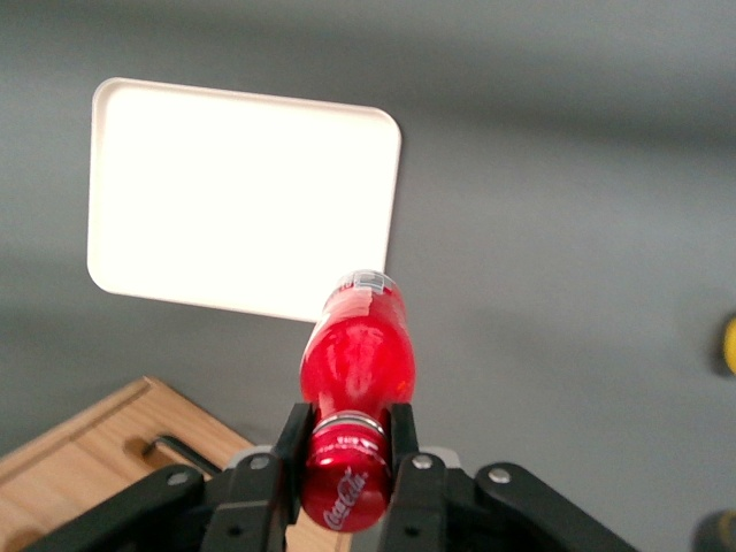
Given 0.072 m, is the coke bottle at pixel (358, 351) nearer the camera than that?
no
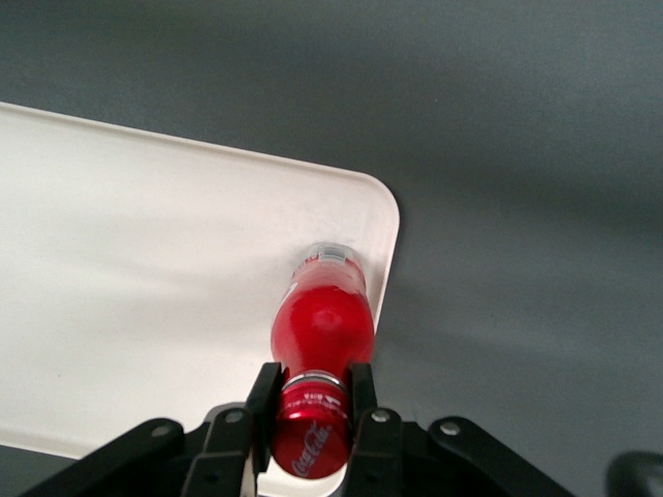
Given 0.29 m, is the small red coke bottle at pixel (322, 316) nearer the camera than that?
yes
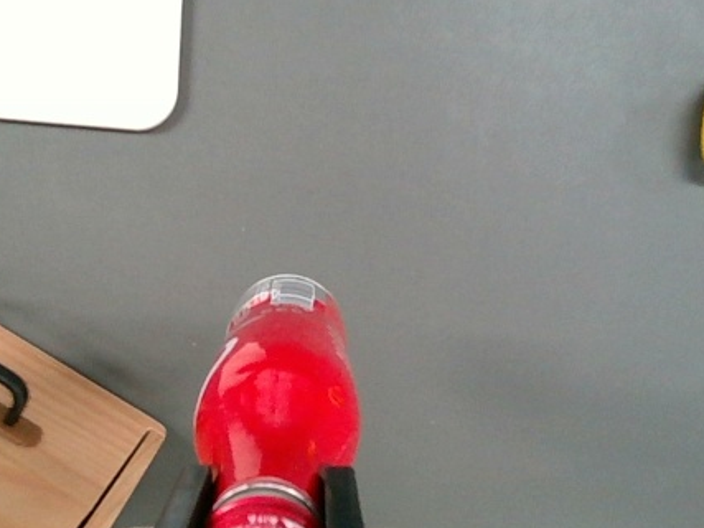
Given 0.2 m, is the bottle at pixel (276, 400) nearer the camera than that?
yes
